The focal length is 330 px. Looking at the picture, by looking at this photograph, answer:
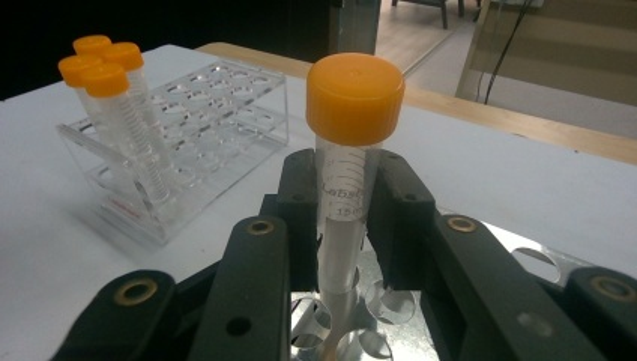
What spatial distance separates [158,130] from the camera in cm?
21.7

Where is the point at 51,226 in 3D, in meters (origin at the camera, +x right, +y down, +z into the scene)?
(-0.200, 0.034, 0.243)

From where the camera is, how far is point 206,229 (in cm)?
24.4

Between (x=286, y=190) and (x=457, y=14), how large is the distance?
4137 mm

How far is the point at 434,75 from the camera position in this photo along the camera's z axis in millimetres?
2230

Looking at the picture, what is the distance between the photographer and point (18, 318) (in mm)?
190

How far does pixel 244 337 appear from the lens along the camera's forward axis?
4.7 cm

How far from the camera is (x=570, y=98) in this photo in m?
1.909

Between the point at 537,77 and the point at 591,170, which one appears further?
the point at 537,77

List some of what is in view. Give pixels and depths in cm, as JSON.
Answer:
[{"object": "orange-capped tube", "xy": [346, 173], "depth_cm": 8.0}]

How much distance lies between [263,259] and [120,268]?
7.88 inches

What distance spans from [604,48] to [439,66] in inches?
51.08

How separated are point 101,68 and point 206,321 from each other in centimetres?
17.4

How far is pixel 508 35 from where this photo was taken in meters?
1.247

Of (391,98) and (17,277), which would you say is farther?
(17,277)

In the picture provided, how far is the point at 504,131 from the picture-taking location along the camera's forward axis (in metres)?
0.353

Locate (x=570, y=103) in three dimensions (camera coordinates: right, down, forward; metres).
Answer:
(1.467, -0.455, 1.875)

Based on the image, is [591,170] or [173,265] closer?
[173,265]
